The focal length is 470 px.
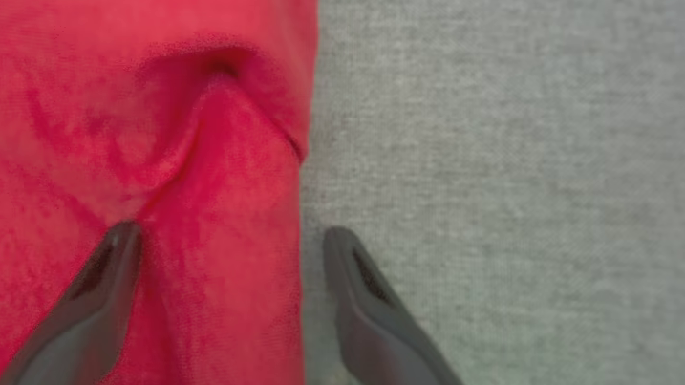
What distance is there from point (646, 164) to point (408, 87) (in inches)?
2.04

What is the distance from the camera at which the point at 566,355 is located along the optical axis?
0.10m

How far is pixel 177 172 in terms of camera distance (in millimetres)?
98

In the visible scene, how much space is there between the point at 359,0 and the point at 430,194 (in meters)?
0.05

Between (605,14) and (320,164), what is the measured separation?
75mm

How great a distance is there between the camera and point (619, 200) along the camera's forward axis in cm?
11.1

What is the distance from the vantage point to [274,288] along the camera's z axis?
0.09m

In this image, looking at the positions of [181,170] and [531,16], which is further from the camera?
[531,16]

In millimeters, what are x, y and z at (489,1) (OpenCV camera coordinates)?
(34, -45, 122)

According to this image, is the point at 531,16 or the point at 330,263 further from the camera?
the point at 531,16

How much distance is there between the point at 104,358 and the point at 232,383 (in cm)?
2.5

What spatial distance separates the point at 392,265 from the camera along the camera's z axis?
10.2 cm

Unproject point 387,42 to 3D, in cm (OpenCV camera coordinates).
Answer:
(1.0, -3.5, 11.6)

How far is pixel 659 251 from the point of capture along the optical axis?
0.357 ft

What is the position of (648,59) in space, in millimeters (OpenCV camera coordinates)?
(67, -30, 121)

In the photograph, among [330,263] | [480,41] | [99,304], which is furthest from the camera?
[480,41]

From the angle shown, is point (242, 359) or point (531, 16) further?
point (531, 16)

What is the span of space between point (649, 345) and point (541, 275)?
2.4cm

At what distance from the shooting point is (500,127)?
0.369ft

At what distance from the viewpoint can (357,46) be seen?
115mm

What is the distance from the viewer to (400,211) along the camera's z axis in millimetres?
105

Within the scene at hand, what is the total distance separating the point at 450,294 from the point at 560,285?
0.86 inches

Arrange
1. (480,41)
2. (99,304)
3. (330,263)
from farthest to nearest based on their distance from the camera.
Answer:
1. (480,41)
2. (330,263)
3. (99,304)
